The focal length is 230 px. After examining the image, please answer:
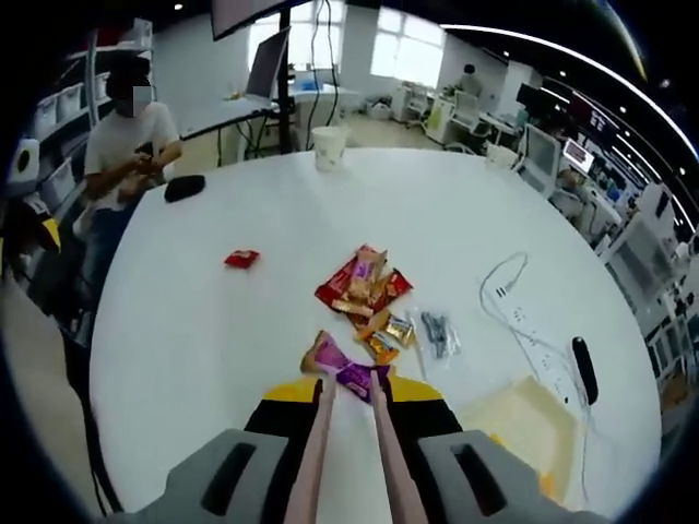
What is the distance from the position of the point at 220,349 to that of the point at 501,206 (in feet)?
1.956

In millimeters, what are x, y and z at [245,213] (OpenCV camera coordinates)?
(-174, -92, 338)

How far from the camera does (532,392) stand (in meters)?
0.167

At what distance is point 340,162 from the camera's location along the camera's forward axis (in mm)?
444

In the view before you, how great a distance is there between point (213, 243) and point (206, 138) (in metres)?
3.506

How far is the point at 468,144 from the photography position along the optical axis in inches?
118.43

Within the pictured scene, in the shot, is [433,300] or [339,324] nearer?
[339,324]

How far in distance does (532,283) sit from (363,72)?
4780 millimetres

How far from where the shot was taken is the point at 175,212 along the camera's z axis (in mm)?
332

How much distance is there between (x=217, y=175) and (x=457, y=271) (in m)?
0.510

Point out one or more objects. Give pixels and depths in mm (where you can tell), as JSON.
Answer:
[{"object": "clear bag", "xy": [436, 333]}, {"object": "purple packet", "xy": [346, 372], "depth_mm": 189}, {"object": "container", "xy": [522, 424], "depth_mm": 158}]

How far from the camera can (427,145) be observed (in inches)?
116.73

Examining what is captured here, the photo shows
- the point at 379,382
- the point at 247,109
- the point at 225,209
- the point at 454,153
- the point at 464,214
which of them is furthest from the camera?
the point at 454,153

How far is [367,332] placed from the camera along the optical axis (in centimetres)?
22.4

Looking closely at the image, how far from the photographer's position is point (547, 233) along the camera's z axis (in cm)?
42.0

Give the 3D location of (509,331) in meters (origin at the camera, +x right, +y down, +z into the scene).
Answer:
(0.201, 0.078, 0.241)

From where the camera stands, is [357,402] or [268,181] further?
[268,181]

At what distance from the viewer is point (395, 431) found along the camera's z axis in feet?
0.212
